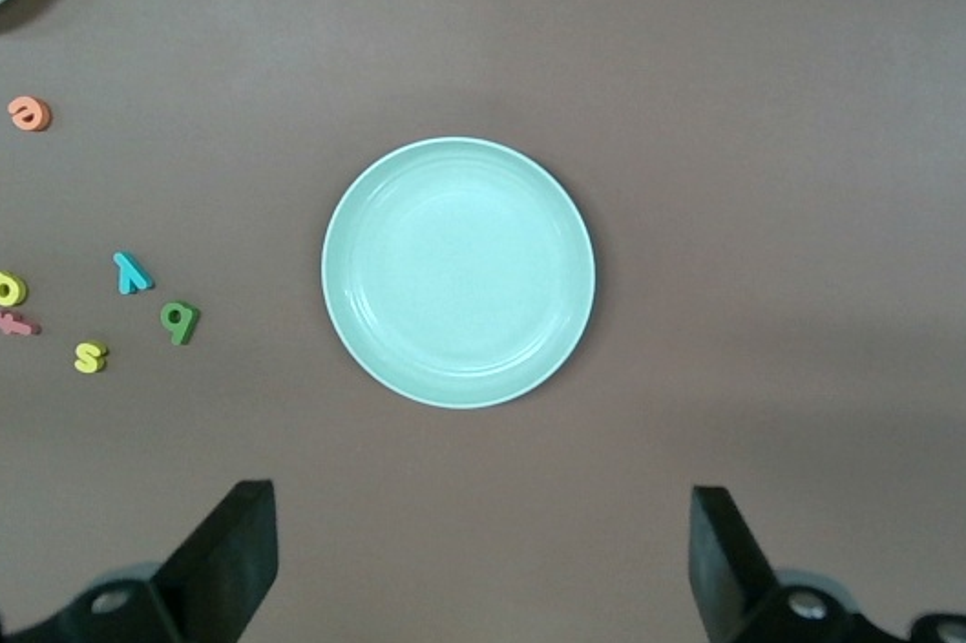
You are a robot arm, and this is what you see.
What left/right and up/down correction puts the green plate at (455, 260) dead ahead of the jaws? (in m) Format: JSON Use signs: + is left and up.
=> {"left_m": 0.046, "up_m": 0.005}
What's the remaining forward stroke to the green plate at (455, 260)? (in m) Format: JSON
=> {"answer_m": 0.369}
